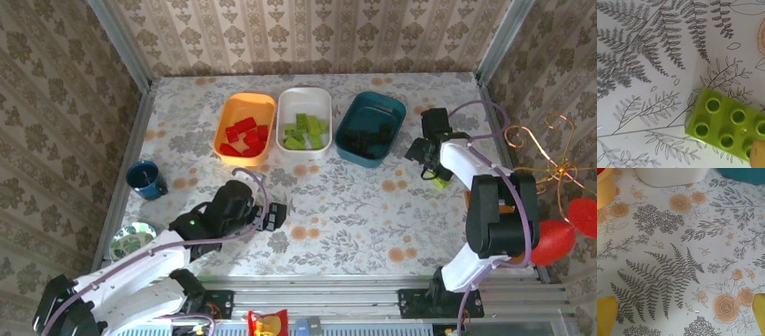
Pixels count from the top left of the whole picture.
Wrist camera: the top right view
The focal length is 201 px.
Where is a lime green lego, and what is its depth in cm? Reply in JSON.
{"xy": [741, 130], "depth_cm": 12.0}
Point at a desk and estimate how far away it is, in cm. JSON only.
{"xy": [603, 30], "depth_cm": 14.3}
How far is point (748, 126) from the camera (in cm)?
12.0
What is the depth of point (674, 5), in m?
0.140
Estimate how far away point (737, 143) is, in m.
0.119
